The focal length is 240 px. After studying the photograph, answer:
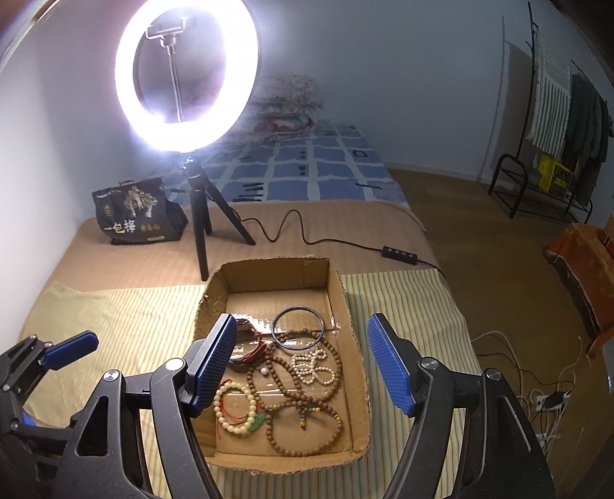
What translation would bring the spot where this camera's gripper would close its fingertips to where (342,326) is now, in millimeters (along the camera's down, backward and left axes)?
(51, -151, -48)

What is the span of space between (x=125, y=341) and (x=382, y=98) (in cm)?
170.2

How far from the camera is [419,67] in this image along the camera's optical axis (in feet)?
3.37

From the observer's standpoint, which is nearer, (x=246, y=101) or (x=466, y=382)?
(x=466, y=382)

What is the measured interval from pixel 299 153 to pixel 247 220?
0.50m

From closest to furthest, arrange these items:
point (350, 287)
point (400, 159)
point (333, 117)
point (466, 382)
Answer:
point (466, 382) < point (350, 287) < point (333, 117) < point (400, 159)

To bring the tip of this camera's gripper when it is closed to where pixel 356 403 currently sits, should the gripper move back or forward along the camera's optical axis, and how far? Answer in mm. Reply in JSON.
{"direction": "forward", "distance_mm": 81}

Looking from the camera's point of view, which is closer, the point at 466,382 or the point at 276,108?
the point at 466,382

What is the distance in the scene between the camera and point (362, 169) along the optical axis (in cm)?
76.8

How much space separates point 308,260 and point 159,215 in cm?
32.9

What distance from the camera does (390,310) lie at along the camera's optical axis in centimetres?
32.7

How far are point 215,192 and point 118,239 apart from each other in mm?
329

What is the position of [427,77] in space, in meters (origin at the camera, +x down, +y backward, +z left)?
(-1.179, -1.063, -0.831)

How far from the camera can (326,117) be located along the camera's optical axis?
1.35 meters

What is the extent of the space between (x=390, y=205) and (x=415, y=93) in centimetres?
124.8

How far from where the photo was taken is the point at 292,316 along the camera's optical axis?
32.5cm

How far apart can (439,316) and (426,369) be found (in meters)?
0.30

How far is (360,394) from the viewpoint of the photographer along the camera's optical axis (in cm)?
20.4

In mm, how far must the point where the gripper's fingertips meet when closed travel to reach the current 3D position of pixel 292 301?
220

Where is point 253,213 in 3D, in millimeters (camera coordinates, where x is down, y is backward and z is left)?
(-96, -533, 112)

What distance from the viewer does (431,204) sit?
1214 millimetres

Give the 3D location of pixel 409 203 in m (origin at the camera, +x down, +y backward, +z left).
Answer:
(-0.295, -1.214, -0.606)

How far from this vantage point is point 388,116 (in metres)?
1.31

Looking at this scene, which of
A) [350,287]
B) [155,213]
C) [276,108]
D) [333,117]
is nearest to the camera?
[350,287]

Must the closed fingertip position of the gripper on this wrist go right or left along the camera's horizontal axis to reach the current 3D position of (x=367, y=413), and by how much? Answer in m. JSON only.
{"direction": "right", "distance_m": 0.059}

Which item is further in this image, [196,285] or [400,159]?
[400,159]

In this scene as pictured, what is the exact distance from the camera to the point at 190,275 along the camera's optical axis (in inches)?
15.73
